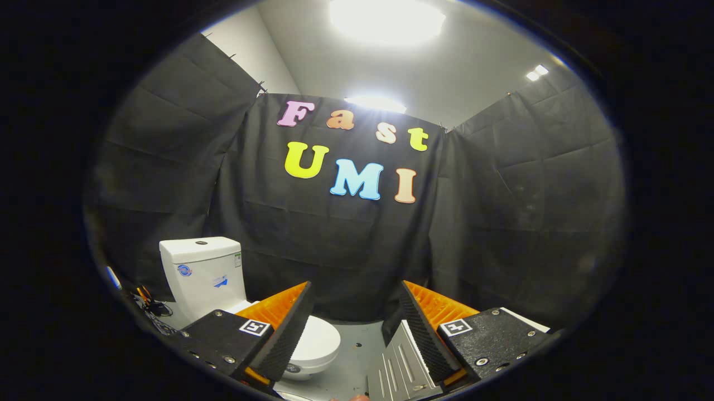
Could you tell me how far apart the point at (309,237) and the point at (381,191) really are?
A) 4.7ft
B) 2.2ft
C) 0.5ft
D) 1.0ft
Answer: B
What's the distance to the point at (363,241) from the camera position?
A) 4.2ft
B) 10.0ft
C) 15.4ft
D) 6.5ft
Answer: A
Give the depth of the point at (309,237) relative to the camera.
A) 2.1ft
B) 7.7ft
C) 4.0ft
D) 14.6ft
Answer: C
